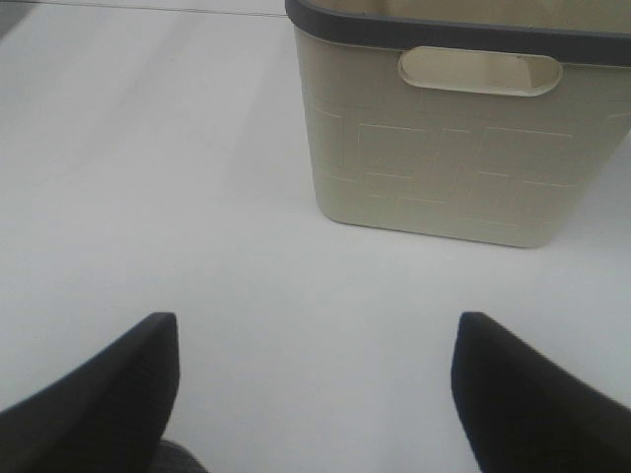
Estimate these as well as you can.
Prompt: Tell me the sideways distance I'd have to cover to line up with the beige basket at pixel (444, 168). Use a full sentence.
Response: Laterally, the beige basket lies away from the gripper tips by 10.0 cm to the right.

